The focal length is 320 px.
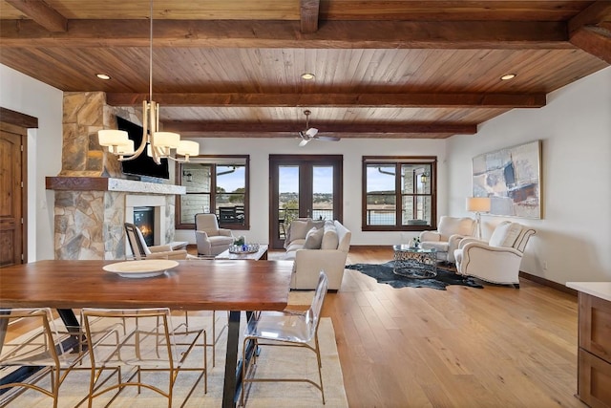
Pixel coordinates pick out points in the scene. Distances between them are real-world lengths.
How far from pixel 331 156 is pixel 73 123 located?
17.8 feet

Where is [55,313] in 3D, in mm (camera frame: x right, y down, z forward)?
(-2934, 1291, 3729)

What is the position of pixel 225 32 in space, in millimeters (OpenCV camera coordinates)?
(-709, -1529, 2822)

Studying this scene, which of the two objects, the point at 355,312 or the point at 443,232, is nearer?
the point at 355,312

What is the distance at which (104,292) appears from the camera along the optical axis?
1799 millimetres

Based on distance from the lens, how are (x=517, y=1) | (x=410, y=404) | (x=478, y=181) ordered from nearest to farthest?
(x=410, y=404)
(x=517, y=1)
(x=478, y=181)

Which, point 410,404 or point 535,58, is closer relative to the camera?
point 410,404

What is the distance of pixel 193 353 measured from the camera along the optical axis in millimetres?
2648

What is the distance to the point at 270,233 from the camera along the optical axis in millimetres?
8258

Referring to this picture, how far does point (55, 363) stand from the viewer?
1657 mm

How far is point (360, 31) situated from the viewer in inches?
111

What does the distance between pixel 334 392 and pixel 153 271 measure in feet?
4.80

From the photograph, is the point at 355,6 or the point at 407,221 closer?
the point at 355,6

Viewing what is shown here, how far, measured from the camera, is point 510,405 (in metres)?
2.01

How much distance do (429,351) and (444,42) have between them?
2718 mm

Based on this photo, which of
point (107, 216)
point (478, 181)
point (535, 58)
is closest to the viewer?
point (535, 58)

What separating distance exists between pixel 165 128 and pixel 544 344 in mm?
6942

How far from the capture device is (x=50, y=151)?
4453 mm

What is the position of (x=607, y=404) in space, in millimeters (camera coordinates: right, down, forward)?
(1759, 1167, 1847)

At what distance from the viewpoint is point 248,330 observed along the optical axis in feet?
6.91

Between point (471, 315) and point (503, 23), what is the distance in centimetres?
294

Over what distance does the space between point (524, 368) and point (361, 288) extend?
7.71 feet

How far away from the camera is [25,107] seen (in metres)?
4.05
